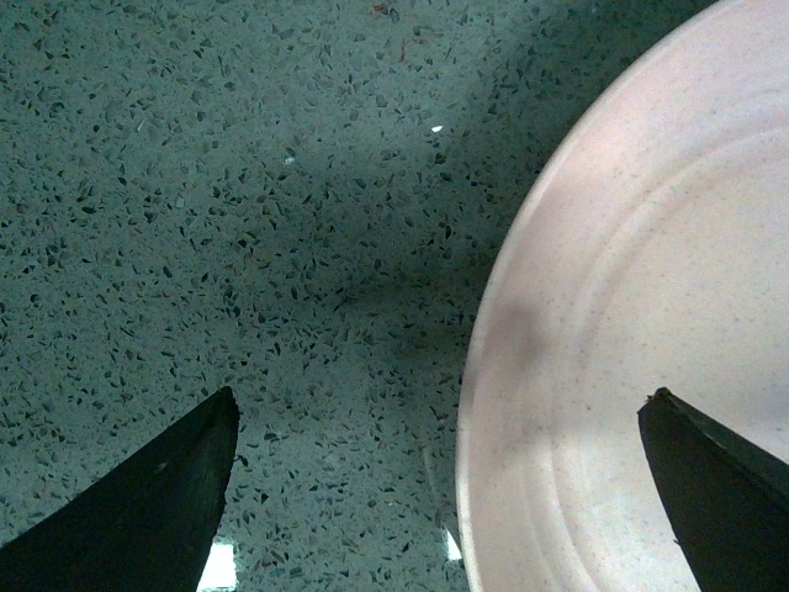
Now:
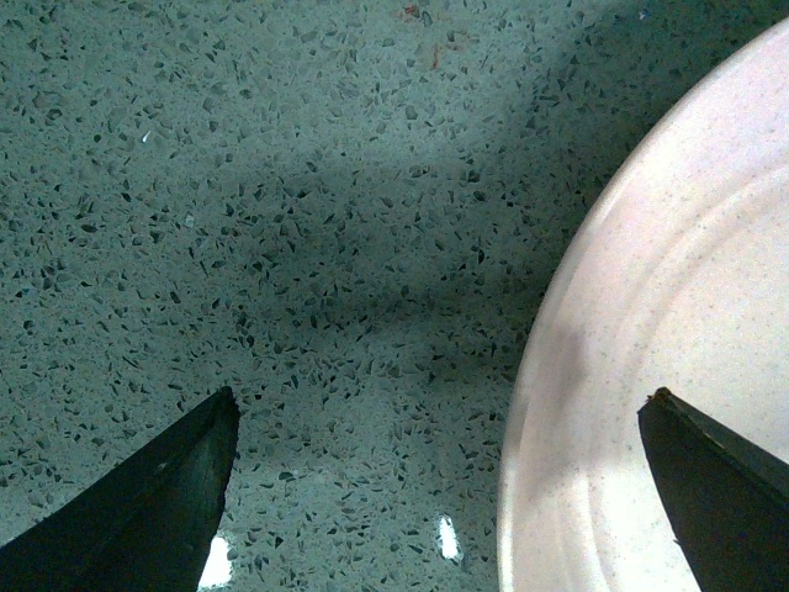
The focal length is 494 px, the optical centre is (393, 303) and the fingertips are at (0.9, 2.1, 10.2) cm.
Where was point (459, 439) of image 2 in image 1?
[430, 401]
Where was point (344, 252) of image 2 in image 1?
[321, 229]
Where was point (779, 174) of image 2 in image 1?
[723, 152]
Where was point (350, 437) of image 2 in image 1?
[329, 400]
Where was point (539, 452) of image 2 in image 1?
[500, 408]
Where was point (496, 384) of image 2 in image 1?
[464, 350]
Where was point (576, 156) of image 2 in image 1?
[535, 138]
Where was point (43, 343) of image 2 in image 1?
[48, 315]
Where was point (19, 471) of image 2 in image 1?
[26, 432]
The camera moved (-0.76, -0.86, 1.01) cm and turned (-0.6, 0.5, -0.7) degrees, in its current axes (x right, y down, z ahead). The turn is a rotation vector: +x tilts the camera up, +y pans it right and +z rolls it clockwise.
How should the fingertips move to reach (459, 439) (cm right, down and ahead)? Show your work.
Match in image 1: (430, 401)
Lens distortion: small
Without the rotation = (430, 401) rotated by (0.6, -0.5, 0.7) degrees = (424, 396)
Parallax in y = 396 - 439 = -43 px
Pixels from centre = 396 - 303 = 93 px
Depth = (focal length × move down - pixels from centre × move ahead) / parallax = (494 × (-0.86) - 93 × 1.01) / (-43) = (-424.84 - 93.93) / (-43) = -518.77 / (-43) = 12.1 cm
Right of the camera = (x - centre x) × depth / focal length = (459 - 393) × 12.1 / 494 = 1.6 cm
Down from the camera = (y - centre y) × depth / focal length = (439 - 303) × 12.1 / 494 = 3.3 cm
Offset = (right, down, depth) - fingertips = (1.6, 3.3, 12.1) - (0.9, 2.1, 10.2) = (0.7, 1.2, 1.9) cm
Between the fingers? no
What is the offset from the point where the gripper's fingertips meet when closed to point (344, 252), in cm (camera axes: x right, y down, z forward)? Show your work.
Match in image 1: (321, 229)
Lens distortion: small
Without the rotation = (321, 229) rotated by (0.6, -0.5, 0.7) degrees = (317, 223)
Parallax in y = 223 - 252 = -29 px
Pixels from centre = 223 - 303 = -80 px
Depth = (focal length × move down - pixels from centre × move ahead) / parallax = (494 × (-0.86) - (-80) × 1.01) / (-29) = (-424.84 - (-80.8)) / (-29) = -344.04 / (-29) = 11.9 cm
Right of the camera = (x - centre x) × depth / focal length = (344 - 393) × 11.9 / 494 = -1.2 cm
Down from the camera = (y - centre y) × depth / focal length = (252 - 303) × 11.9 / 494 = -1.2 cm
Offset = (right, down, depth) - fingertips = (-1.2, -1.2, 11.9) - (0.9, 2.1, 10.2) = (-2.1, -3.3, 1.7) cm
Between the fingers? no
